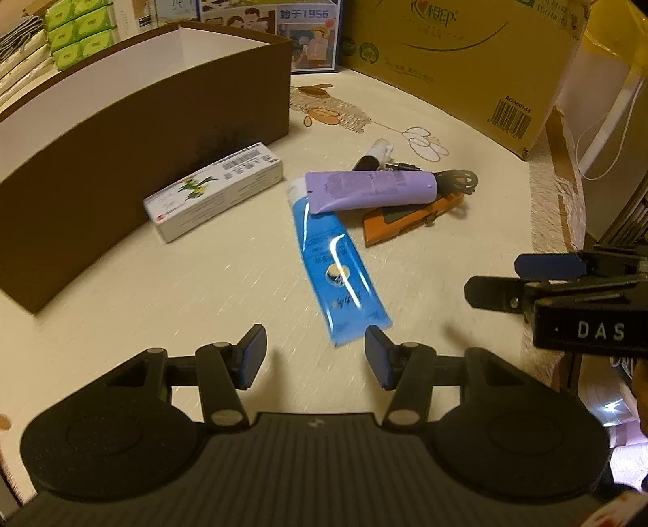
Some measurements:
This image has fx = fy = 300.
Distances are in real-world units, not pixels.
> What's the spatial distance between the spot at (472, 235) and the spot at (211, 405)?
Looks like 27.9 centimeters.
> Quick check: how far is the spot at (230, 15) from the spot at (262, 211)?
That's roughly 33.1 centimeters.
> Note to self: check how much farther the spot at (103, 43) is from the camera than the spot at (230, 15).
by 22.6 centimeters
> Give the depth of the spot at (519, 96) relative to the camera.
30.7 centimeters or so.
